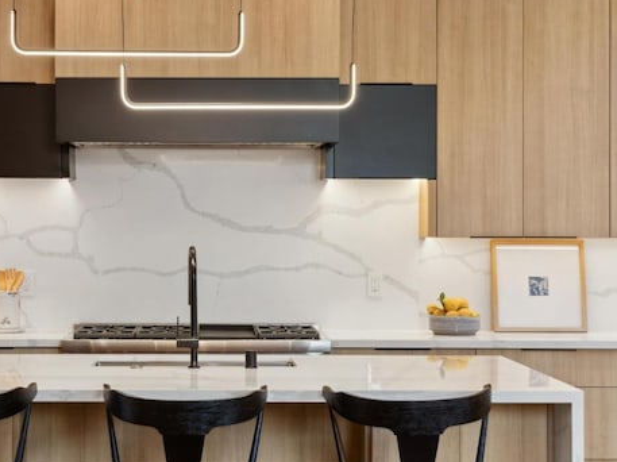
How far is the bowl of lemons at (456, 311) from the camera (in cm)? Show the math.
Edges: (427, 314), (478, 314)
Real size ≈ 23.9 cm
Apparent size = 478 - 427 = 51 px
Focal length ≈ 840 px
Depth = focal length × real size / apparent size = 840 × 23.9 / 51 = 393.6 cm
